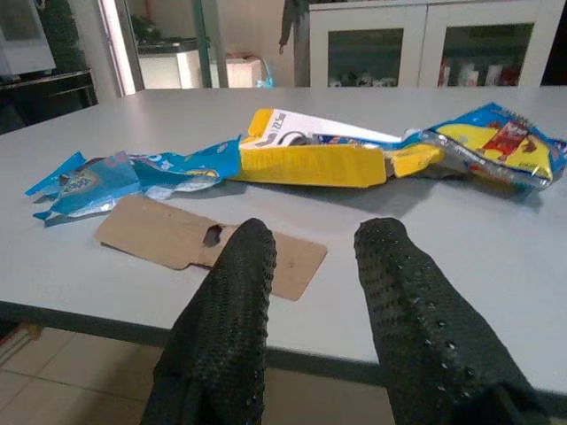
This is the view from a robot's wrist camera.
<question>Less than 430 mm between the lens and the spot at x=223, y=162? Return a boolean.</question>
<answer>true</answer>
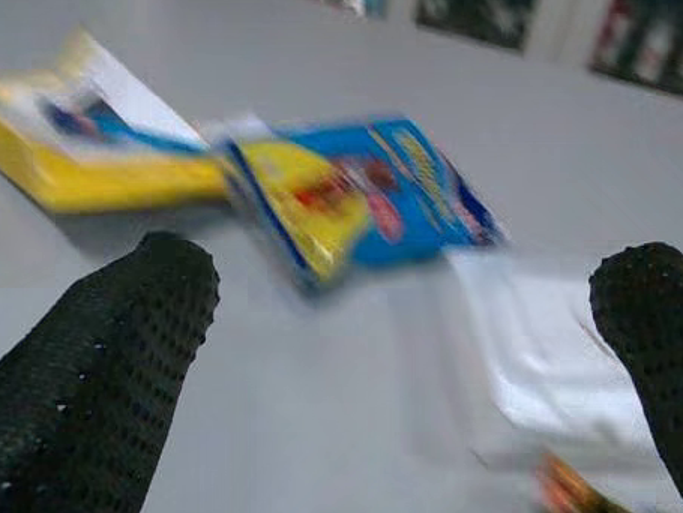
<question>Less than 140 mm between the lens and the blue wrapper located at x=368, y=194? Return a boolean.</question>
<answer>false</answer>
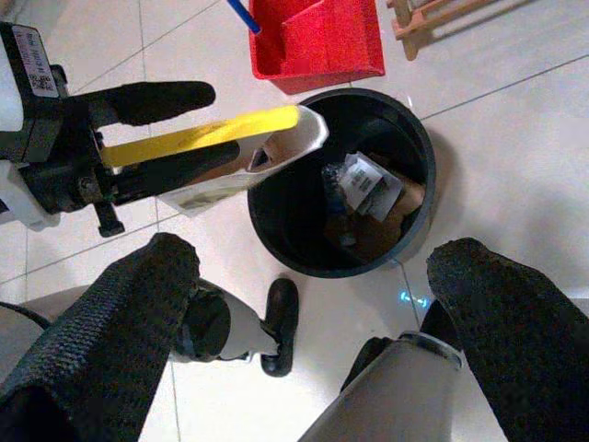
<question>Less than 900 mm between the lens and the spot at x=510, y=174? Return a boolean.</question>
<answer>true</answer>
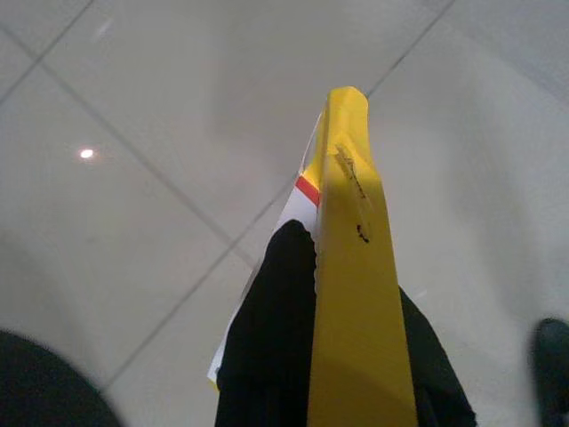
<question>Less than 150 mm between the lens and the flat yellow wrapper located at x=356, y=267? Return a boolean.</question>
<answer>true</answer>
